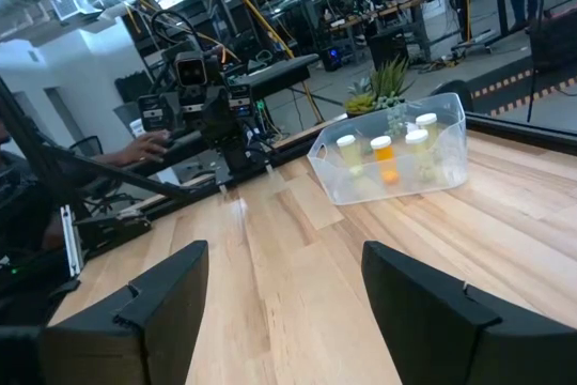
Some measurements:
Distance from the claw tips to the white cap near 381,142 is estimated at 41 centimeters.
